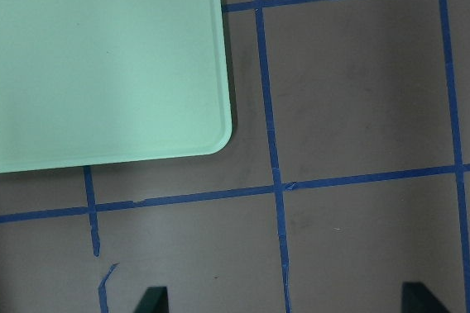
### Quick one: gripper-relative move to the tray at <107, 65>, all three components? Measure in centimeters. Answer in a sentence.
Your fingertips get to the tray at <107, 65> if you move the hand 20.3 cm left, 13.8 cm up and 34.8 cm forward.

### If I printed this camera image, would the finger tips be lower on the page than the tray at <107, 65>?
Yes.

